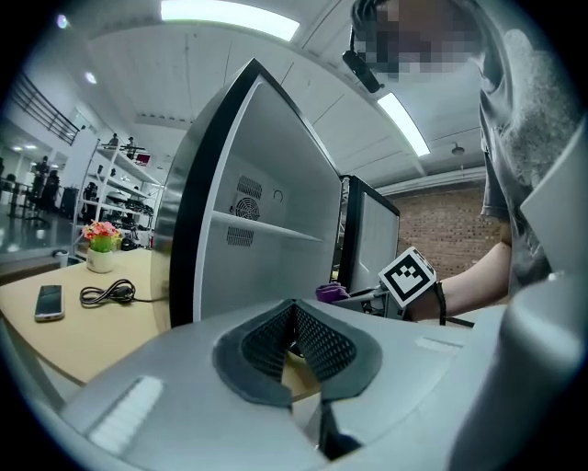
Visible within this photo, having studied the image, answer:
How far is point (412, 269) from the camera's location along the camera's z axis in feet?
0.536

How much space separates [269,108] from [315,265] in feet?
1.364

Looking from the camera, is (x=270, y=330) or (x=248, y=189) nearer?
(x=270, y=330)

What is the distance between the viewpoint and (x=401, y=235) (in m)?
2.674

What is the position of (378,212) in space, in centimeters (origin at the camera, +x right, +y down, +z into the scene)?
(32.9, -8.1, 48.9)

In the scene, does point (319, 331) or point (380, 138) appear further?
point (380, 138)

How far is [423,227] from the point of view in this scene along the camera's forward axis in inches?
89.21

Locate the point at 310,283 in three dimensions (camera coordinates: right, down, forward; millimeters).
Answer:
(57, 163, 435)

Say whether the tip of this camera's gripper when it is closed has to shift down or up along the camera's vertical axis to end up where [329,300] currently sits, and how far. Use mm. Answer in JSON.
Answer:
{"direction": "down", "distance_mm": 86}

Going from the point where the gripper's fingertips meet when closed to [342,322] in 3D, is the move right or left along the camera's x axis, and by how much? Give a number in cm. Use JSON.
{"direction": "right", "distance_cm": 2.0}

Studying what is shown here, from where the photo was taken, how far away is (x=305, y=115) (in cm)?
171.2

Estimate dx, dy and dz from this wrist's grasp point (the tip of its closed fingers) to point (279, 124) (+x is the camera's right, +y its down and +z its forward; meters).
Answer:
(-0.033, -0.255, 0.108)

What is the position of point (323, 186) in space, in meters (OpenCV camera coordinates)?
(0.101, -0.157, 0.441)

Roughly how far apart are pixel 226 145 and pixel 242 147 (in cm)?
22.4

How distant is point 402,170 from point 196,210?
365.4 cm

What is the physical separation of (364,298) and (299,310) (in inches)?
6.73

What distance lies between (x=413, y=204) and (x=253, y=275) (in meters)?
3.552

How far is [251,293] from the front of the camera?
16.67 inches

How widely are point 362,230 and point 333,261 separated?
0.446ft

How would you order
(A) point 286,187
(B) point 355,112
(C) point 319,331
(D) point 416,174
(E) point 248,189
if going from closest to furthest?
1. (C) point 319,331
2. (E) point 248,189
3. (A) point 286,187
4. (B) point 355,112
5. (D) point 416,174

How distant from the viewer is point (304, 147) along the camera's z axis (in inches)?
11.02

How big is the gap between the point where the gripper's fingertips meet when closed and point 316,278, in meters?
0.337

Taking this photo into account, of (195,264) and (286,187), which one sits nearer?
(195,264)

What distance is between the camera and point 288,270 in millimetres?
485

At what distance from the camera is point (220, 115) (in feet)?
0.341

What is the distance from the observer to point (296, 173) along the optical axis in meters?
0.401

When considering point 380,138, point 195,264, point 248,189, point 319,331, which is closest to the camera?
point 319,331
